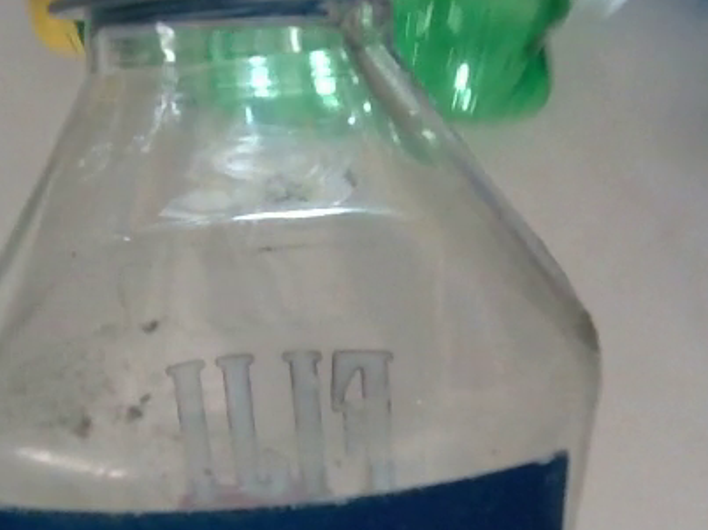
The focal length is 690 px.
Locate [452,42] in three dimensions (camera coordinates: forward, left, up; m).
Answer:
(0.194, -0.026, 0.060)

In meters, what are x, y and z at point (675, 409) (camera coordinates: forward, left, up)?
(0.237, -0.108, -0.049)

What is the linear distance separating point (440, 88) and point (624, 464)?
0.141 m

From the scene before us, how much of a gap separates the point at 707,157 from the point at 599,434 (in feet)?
0.322

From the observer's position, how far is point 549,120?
24.1 cm

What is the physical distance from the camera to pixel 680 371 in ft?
0.778

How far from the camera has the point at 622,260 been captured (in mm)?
239

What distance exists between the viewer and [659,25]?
239 mm

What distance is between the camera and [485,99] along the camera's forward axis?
19.8 centimetres

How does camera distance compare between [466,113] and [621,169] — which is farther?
[621,169]

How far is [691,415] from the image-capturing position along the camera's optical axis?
0.237 m

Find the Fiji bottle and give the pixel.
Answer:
(287,472)

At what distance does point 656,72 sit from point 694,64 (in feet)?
0.039

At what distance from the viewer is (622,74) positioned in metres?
0.239

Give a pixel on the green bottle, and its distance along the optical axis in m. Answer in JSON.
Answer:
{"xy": [487, 16], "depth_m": 0.194}

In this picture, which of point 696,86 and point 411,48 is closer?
point 411,48

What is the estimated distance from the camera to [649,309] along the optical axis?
0.238 m

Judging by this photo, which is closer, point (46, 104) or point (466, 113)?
point (466, 113)

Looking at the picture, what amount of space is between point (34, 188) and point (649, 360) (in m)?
0.225
